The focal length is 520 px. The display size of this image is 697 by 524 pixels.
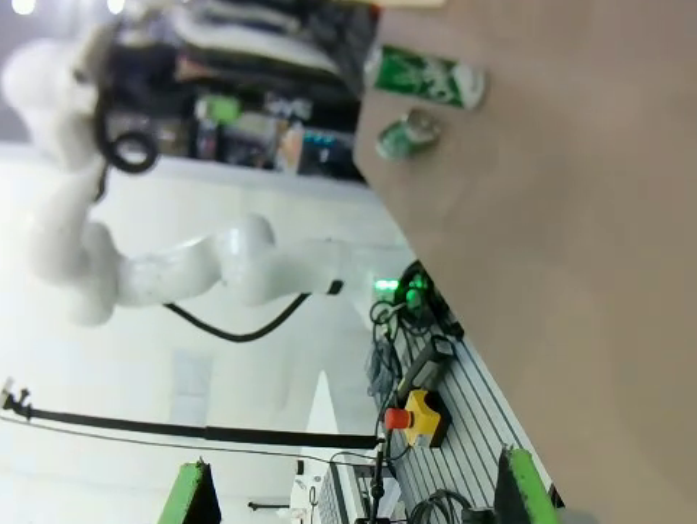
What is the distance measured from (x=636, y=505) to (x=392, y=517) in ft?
2.417

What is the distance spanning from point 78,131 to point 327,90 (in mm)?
1429

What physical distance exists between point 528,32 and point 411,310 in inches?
25.22

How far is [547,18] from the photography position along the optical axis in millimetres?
452

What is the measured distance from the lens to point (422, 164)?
2.460ft

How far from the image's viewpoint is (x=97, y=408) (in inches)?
83.73

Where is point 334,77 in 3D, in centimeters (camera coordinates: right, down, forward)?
(-5.0, -69.0, 189.0)

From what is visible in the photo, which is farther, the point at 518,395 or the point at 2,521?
the point at 2,521

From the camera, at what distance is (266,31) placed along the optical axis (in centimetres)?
183.2

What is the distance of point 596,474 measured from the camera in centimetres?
32.0

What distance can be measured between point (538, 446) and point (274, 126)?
5.719 feet

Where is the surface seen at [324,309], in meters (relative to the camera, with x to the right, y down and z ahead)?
(-0.097, 0.190, 2.125)

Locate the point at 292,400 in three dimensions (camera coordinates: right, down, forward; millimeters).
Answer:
(-252, 622, 2309)

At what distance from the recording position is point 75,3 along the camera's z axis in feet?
6.014

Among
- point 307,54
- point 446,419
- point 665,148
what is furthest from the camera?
point 307,54

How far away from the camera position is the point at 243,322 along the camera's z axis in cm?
206.4

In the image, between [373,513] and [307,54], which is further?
[307,54]

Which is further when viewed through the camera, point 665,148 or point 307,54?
point 307,54

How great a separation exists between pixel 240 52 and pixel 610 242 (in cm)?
172.0

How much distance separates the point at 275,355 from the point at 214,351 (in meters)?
0.258

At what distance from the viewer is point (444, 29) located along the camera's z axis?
71.4 cm

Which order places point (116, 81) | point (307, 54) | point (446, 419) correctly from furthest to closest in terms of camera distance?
point (307, 54), point (446, 419), point (116, 81)

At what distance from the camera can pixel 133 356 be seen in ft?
6.724
